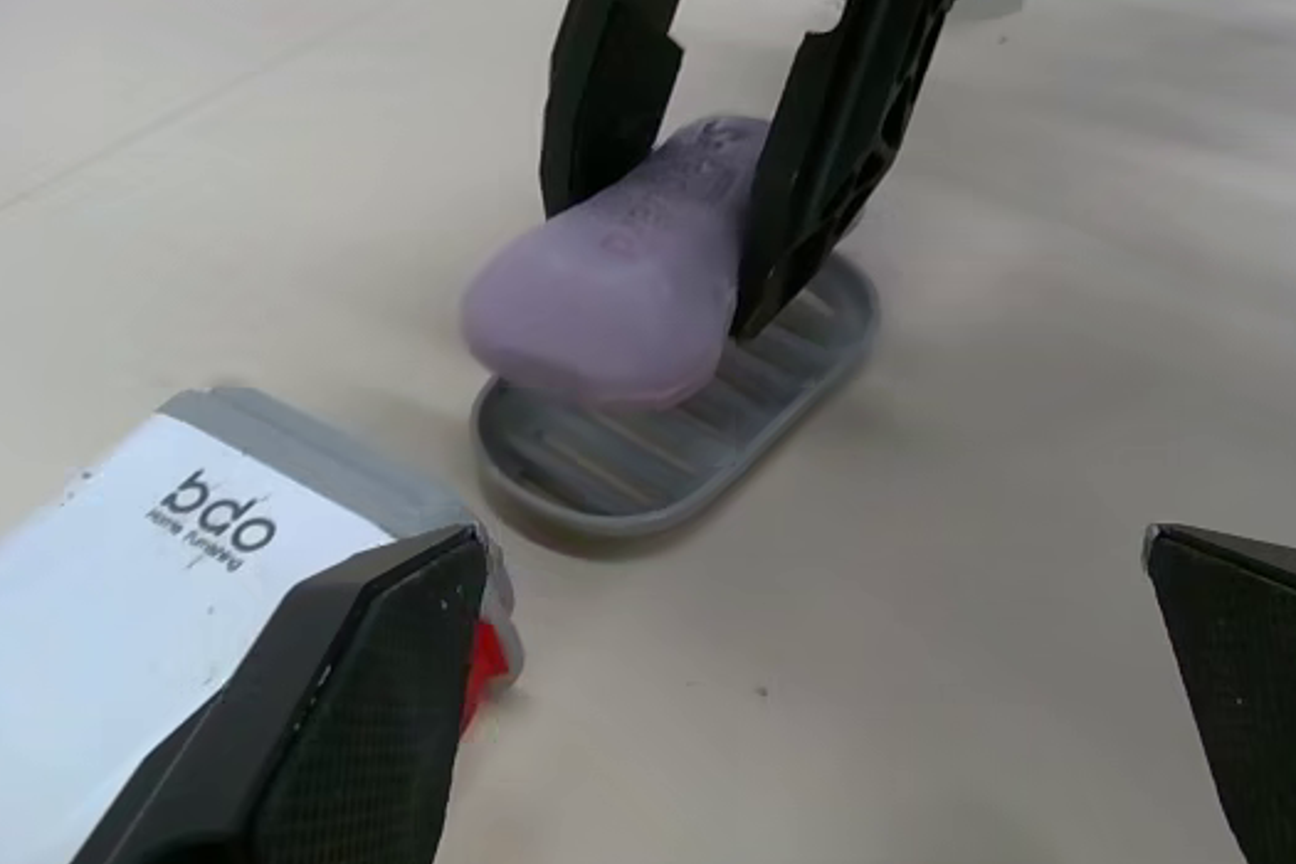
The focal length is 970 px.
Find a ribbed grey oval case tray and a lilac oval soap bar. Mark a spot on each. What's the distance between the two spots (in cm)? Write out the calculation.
Ribbed grey oval case tray: pixel (689, 455), depth: about 17.8 cm
Lilac oval soap bar: pixel (606, 314), depth: about 14.9 cm
Offset in the image plane: about 2.3 cm
Depth offset = 17.8 - 14.9 = 2.9 cm
Straight-line distance = sqrt(offset in the image plane^2 + depth offset^2) = sqrt(2.3^2 + 2.9^2) = 3.7 cm
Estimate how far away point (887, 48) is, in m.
0.149
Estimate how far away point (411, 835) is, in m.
0.078
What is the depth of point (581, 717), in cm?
14.4
